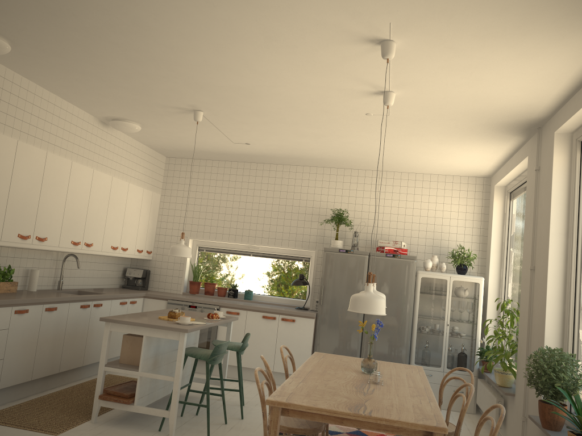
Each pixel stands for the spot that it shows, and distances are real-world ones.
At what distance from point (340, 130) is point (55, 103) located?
113 inches

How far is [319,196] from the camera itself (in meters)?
6.97

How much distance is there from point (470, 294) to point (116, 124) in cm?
456

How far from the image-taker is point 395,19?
2.87 metres

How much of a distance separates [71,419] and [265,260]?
3.48 metres

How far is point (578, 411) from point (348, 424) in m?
1.42

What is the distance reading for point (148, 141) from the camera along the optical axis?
21.6ft

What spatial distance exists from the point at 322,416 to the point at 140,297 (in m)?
4.51

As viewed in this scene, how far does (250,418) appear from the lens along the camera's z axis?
4.76 meters

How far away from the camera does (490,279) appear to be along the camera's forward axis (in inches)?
244

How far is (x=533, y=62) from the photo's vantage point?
3.22 metres

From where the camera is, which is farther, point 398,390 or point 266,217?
point 266,217

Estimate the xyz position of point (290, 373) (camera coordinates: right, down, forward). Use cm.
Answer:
(0, 196, 618)

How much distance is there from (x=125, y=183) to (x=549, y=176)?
189 inches

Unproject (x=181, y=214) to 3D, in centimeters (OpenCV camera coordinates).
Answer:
(-159, 0, 732)

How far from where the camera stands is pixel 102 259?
6.64 m

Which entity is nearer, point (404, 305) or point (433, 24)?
point (433, 24)

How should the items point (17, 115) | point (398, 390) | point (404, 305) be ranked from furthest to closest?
point (404, 305) > point (17, 115) > point (398, 390)

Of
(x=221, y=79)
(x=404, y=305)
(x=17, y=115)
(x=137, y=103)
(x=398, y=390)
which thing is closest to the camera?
(x=398, y=390)

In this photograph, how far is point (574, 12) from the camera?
8.58 feet

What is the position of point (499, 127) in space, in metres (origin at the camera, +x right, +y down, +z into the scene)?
(1.88, -0.78, 4.54)

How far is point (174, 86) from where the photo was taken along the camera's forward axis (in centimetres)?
438

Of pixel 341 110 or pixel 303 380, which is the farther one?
pixel 341 110
